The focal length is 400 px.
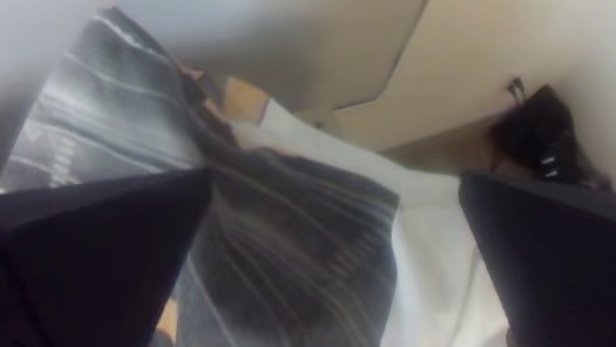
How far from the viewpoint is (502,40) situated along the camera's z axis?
2.726ft

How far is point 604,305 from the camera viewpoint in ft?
0.168

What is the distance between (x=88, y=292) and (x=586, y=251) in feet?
0.275

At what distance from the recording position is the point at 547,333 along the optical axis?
67mm

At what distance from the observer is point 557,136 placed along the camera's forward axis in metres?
1.286

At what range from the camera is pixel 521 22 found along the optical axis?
791 mm

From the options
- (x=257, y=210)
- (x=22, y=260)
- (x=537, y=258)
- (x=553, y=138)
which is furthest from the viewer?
(x=553, y=138)

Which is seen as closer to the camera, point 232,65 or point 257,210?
point 257,210

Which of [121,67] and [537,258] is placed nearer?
[537,258]

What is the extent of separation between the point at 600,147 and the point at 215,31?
4.373ft

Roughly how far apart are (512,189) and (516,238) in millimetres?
11

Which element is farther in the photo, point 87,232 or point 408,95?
point 408,95

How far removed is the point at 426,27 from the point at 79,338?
73.0 centimetres

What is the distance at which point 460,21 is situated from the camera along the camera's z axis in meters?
0.694

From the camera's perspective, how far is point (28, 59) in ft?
1.399

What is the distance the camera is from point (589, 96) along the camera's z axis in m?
1.093

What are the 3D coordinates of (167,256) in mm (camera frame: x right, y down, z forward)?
(-31, 20, 86)

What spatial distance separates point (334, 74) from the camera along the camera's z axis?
2.395ft

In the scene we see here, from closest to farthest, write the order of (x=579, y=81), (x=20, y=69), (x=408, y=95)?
1. (x=20, y=69)
2. (x=408, y=95)
3. (x=579, y=81)

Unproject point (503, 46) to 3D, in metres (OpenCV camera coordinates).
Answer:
(0.479, -0.293, 0.863)

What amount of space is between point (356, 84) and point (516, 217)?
2.421ft

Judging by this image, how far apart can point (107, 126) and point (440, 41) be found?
0.705m

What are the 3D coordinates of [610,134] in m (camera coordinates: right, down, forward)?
(0.997, -0.071, 1.064)
